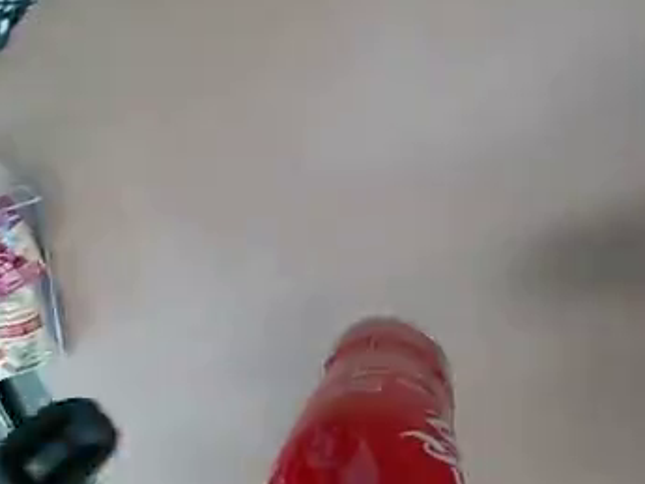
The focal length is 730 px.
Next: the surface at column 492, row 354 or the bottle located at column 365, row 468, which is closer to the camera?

That would be the bottle located at column 365, row 468.

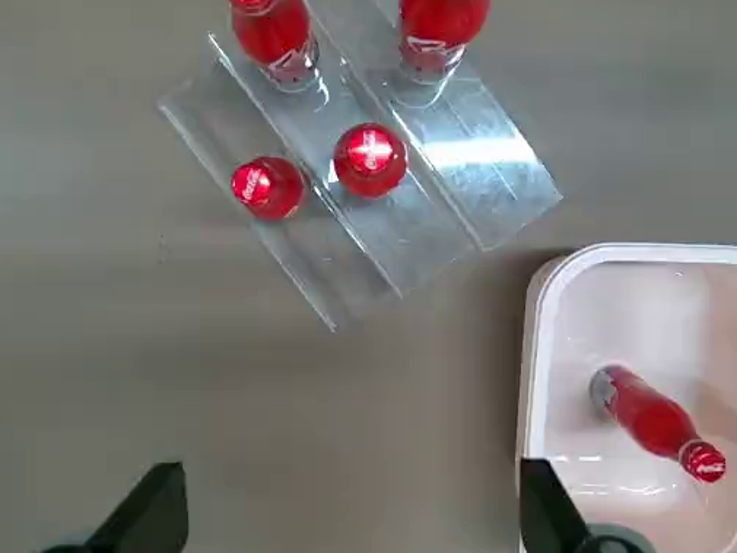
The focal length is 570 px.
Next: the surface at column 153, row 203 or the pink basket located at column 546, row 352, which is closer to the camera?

That would be the pink basket located at column 546, row 352.

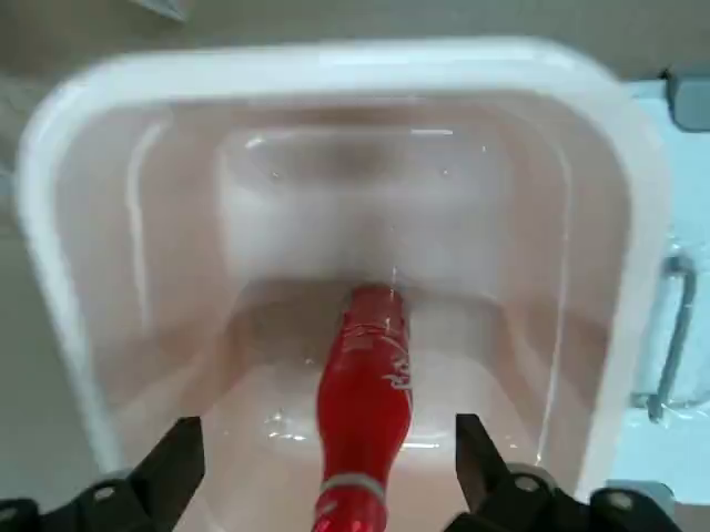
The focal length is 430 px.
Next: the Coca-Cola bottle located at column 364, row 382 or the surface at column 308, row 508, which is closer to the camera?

That would be the Coca-Cola bottle located at column 364, row 382.

